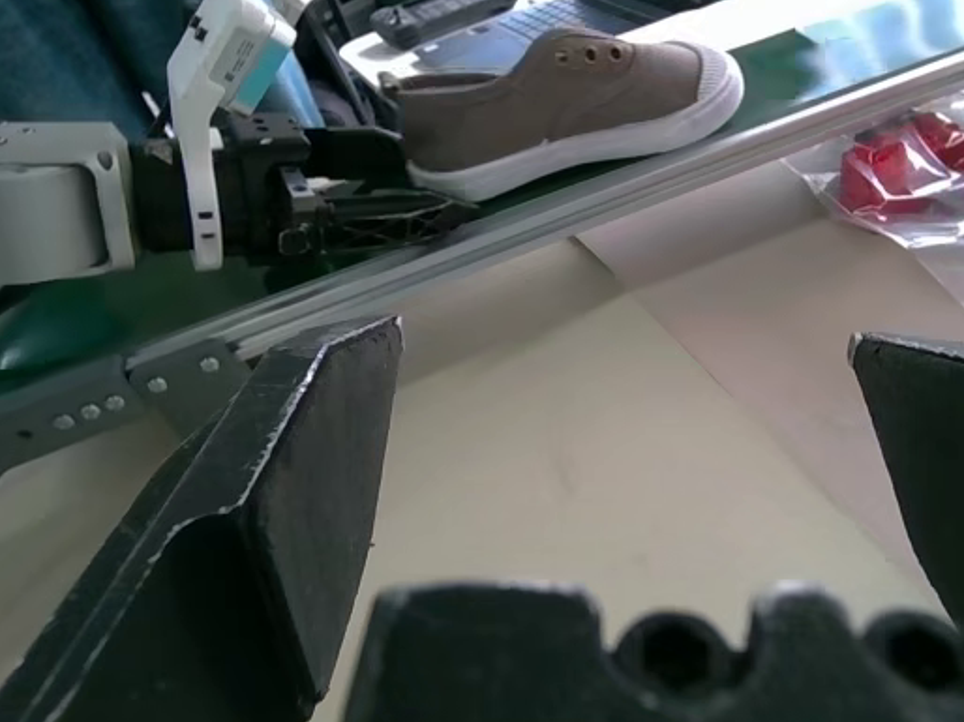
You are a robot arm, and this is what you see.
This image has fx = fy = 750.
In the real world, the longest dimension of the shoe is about 16 cm.
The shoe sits 33 cm from the camera.
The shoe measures 6 cm across.
